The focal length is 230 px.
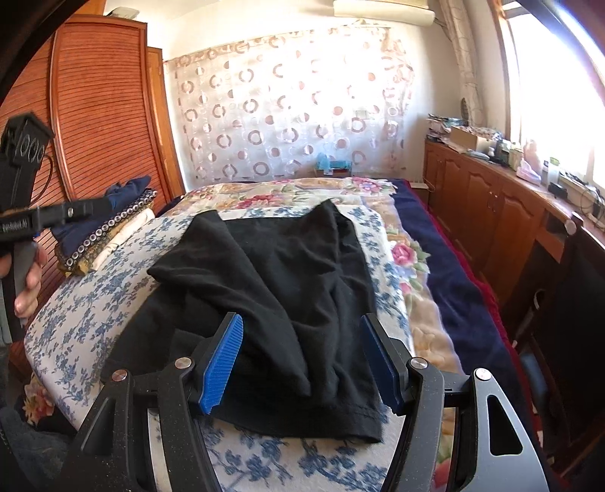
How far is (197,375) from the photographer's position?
0.219 feet

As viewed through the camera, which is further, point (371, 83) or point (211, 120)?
point (211, 120)

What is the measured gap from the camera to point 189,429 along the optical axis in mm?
44

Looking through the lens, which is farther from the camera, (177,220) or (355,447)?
(177,220)

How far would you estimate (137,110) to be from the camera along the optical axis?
89.2cm

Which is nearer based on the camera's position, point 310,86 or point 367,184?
point 367,184

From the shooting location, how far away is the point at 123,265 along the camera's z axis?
14.00 inches

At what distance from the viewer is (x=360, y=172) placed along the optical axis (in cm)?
190.0

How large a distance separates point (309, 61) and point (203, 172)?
4.730ft

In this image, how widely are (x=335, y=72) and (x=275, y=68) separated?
0.492m

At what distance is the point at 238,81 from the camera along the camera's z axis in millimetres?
1543

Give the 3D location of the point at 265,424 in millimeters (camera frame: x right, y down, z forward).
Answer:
(-27, 117, 132)

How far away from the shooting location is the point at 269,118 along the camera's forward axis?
1745 millimetres

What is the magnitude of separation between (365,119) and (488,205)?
1.208m

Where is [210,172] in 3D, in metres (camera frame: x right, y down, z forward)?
(-0.917, -0.819, 2.068)

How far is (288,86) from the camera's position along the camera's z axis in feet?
5.129

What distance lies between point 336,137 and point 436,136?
0.846 m
